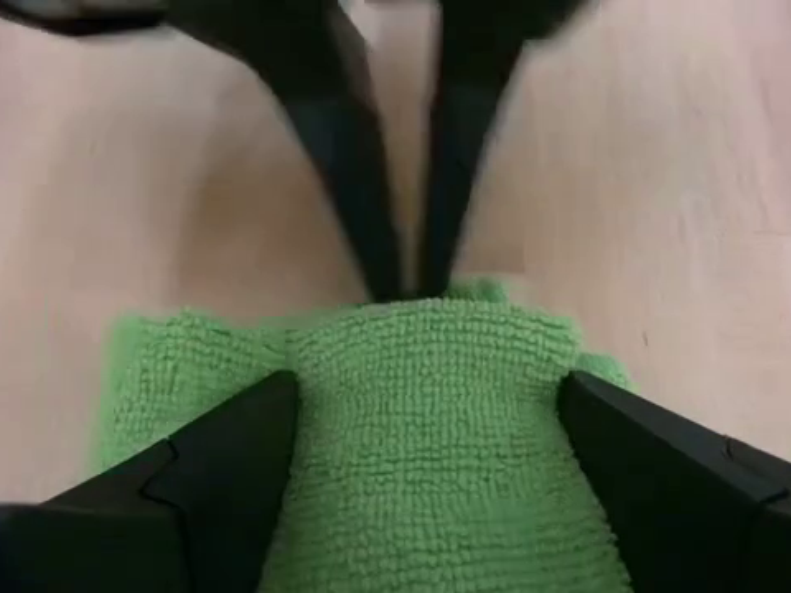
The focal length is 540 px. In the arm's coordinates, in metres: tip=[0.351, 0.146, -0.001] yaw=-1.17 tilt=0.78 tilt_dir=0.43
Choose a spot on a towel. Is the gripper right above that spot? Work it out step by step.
Towel: pixel (424, 430)
Where the gripper would land: (441, 390)
Error right in the picture ≈ -0.004 m
Error up in the picture ≈ -0.009 m
Picture right, in the arm's axes = (cos(yaw), sin(yaw)) = (cos(-1.17), sin(-1.17)) = (0.390, -0.921)
Picture up, in the arm's axes = (-sin(yaw), cos(yaw)) = (0.921, 0.390)
Move = error right × picture right + error up × picture up = -0.004 × (0.390, -0.921) + (-0.009) × (0.921, 0.390) = (-0.010, 0.000) m
New position = tip + move = (0.351, 0.146) + (-0.010, 0.000) = (0.341, 0.146) m
Length of the move = √((-0.010)² + 0.000²) = 0.010 m
Lined up (within 0.02 m)? 0.010 < 0.02, so yes
